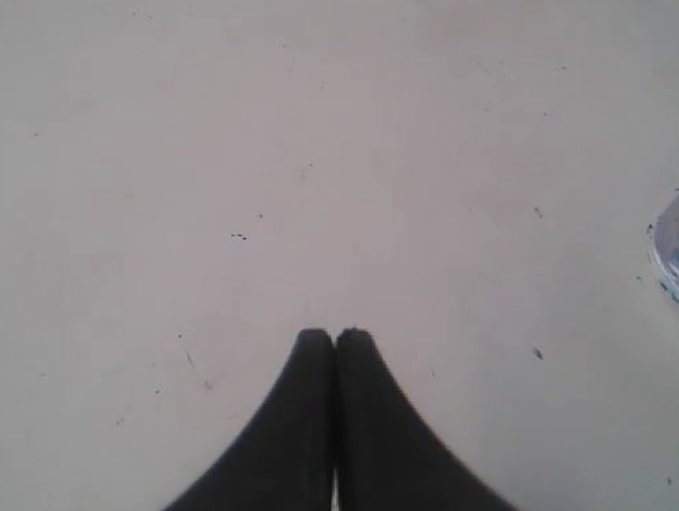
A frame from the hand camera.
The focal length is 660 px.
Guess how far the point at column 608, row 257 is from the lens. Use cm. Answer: 29.1 centimetres.
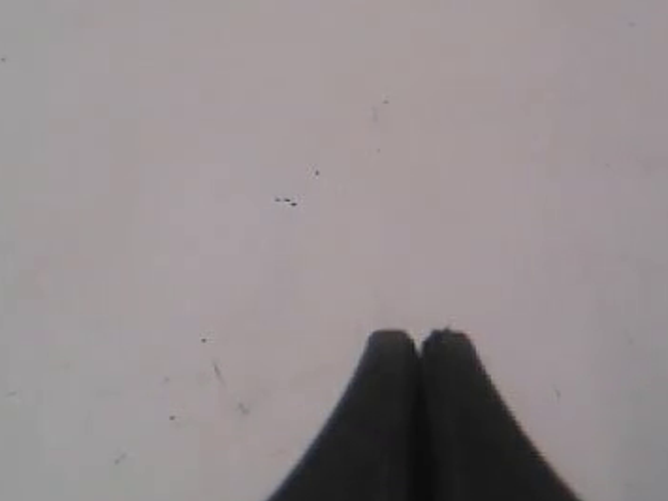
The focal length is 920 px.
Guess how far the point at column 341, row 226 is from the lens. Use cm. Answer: 31.1 centimetres.
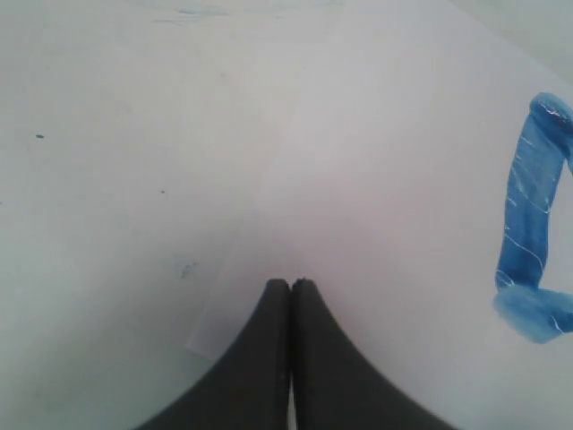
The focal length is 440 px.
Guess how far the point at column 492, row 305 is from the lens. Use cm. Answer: 16.2 centimetres.
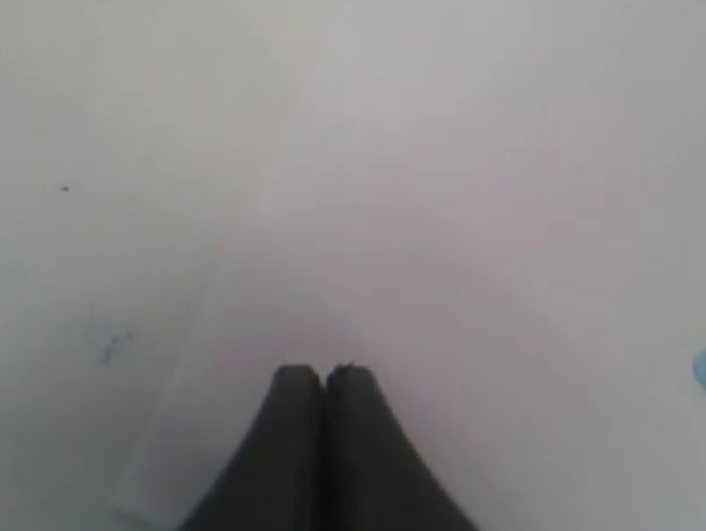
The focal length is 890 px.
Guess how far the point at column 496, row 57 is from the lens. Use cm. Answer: 17.9 centimetres.
